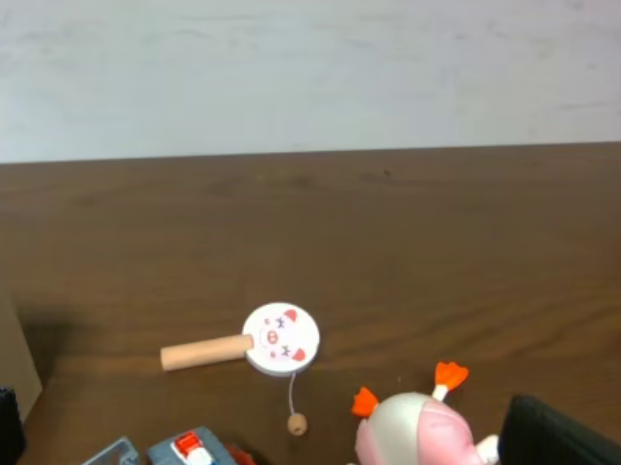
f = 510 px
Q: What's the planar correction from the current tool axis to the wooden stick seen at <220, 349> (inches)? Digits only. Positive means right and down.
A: (-0.9, 4.9)
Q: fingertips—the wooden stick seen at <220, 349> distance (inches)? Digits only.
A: 9.2
